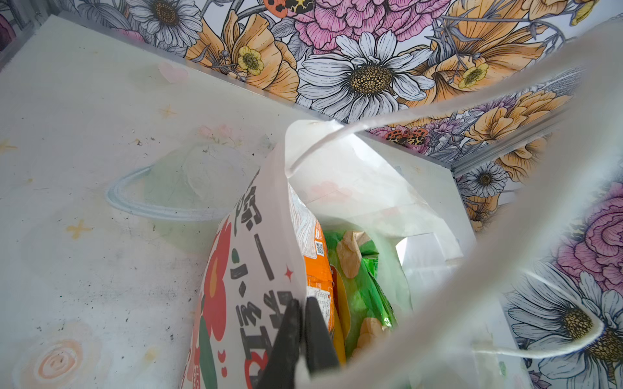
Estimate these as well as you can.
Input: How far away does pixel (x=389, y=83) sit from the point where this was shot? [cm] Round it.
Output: Approximately 55cm.
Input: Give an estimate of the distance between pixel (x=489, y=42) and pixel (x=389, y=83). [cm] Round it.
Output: Straight line: 21cm.
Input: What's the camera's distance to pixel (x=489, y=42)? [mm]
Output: 474mm, roughly.
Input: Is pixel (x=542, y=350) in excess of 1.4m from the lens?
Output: No
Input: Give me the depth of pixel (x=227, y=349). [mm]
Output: Close to 127mm.
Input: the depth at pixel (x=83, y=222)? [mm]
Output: Close to 280mm.
